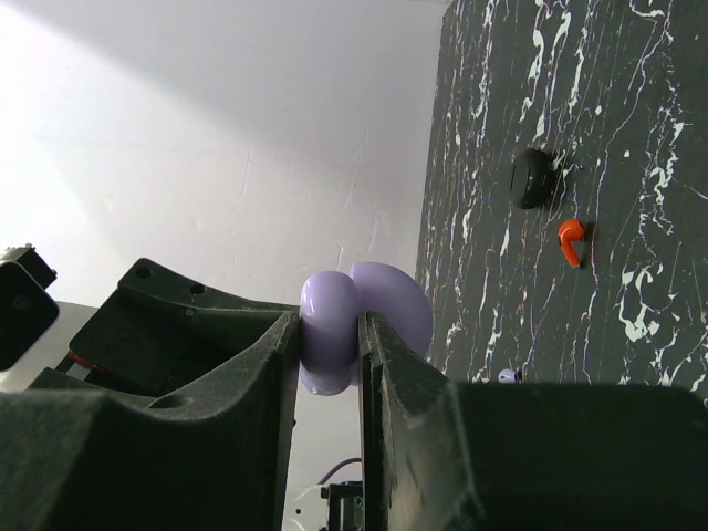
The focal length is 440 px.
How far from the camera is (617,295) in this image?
0.832 feet

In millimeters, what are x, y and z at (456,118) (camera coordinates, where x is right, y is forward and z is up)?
(145, 621, 216)

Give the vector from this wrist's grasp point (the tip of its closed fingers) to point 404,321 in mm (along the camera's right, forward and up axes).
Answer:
(26, 5, -1)

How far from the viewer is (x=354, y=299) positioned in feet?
0.476

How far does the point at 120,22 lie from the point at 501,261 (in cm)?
73.9

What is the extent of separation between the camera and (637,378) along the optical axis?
0.763 ft

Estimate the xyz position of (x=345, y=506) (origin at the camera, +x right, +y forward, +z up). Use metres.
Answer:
(-0.011, 0.546, -0.299)

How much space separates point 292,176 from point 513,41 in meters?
0.453

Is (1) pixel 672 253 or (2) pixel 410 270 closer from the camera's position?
(1) pixel 672 253

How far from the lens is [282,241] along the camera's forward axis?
0.809 metres

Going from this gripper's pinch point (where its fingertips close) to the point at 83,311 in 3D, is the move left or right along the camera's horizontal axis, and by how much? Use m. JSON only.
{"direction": "left", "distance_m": 0.138}

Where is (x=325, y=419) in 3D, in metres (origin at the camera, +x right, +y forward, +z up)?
(-0.059, 0.888, -0.307)

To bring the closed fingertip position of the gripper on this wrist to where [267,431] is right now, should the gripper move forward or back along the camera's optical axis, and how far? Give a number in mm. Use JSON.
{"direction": "back", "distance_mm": 69}

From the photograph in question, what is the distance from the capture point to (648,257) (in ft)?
0.759

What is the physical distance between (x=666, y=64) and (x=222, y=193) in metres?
0.688

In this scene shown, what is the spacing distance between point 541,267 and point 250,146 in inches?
23.15

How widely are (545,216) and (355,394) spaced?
0.631 meters

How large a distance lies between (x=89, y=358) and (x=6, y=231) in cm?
74.3

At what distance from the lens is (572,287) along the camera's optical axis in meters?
0.300

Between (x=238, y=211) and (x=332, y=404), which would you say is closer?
(x=238, y=211)

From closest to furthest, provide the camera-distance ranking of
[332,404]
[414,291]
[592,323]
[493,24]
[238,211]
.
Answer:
[414,291]
[592,323]
[493,24]
[238,211]
[332,404]

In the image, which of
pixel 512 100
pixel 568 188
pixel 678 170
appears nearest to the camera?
pixel 678 170

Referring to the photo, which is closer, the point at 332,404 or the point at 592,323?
the point at 592,323

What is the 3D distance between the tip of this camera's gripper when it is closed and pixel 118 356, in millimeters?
135

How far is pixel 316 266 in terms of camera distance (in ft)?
2.696

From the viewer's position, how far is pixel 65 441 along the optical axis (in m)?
0.031

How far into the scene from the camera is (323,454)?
90.0cm
